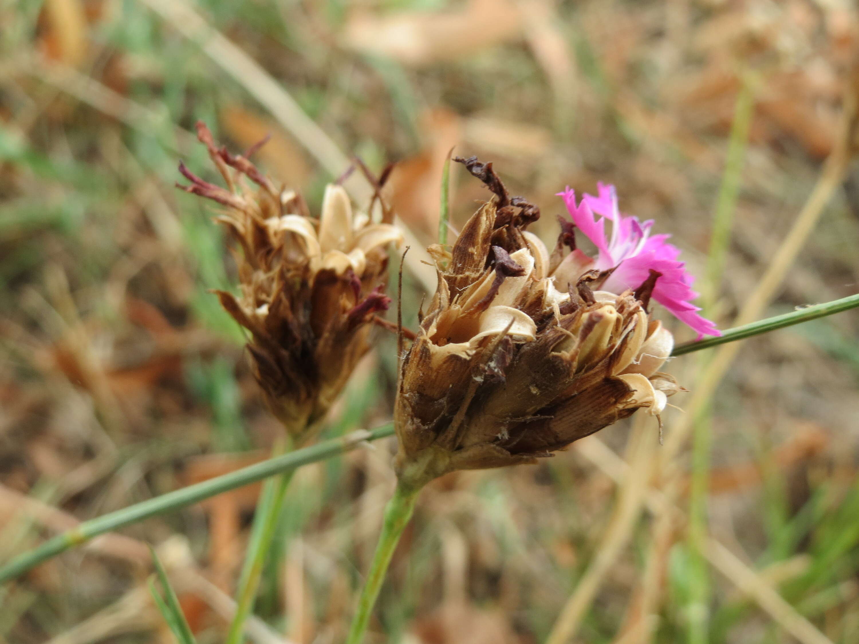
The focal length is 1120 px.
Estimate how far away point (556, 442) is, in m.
0.085
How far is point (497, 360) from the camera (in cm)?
8.1
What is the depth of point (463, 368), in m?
0.083
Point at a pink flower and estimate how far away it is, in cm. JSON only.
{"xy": [636, 255], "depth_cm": 8.9}
